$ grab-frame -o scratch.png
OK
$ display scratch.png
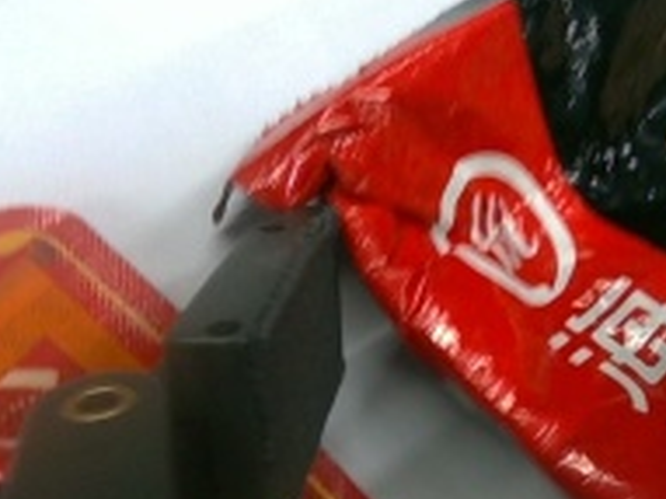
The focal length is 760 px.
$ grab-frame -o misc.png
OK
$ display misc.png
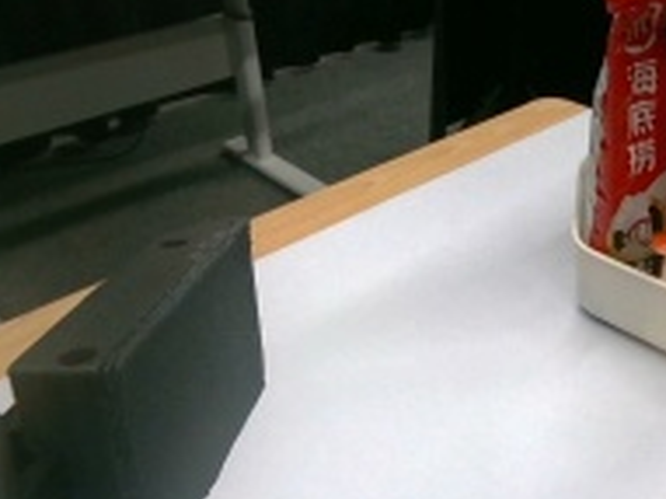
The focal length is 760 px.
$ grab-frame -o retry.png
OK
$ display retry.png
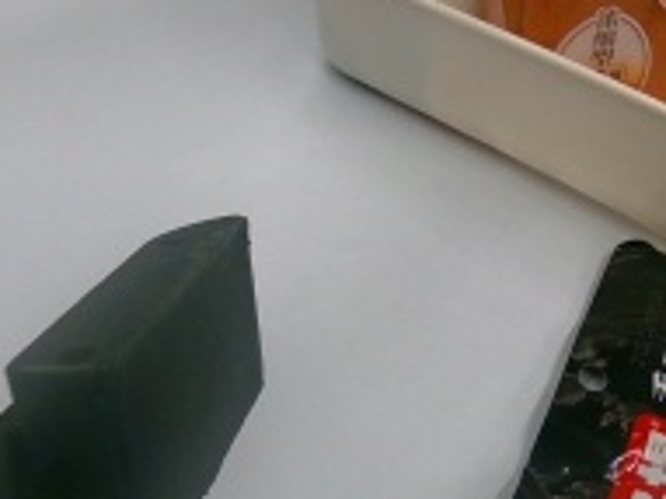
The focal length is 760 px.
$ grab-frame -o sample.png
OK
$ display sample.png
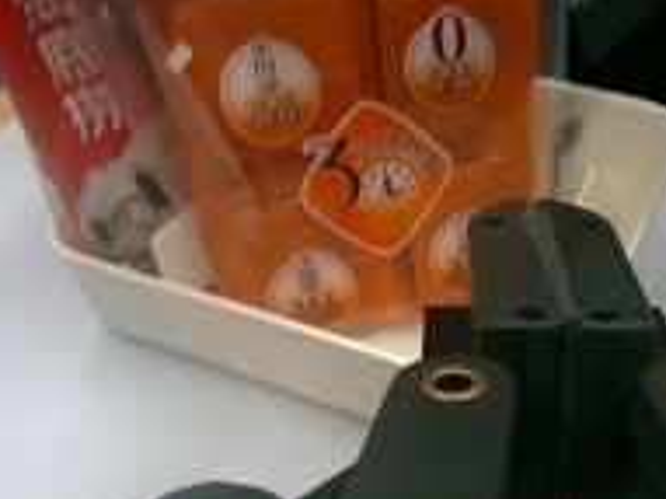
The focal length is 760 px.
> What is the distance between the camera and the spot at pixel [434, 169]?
30.0 cm
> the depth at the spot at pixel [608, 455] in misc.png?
33.5 cm
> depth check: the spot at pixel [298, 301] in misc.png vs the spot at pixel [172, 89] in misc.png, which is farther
The spot at pixel [172, 89] in misc.png
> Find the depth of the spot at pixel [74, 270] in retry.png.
22.6 cm
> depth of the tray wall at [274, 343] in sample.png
28.0 cm
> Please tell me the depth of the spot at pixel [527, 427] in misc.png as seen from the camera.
35.5 cm
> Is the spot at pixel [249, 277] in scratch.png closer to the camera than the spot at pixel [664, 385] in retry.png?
Yep
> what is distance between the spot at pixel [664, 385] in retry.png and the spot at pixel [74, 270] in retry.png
16.5 cm
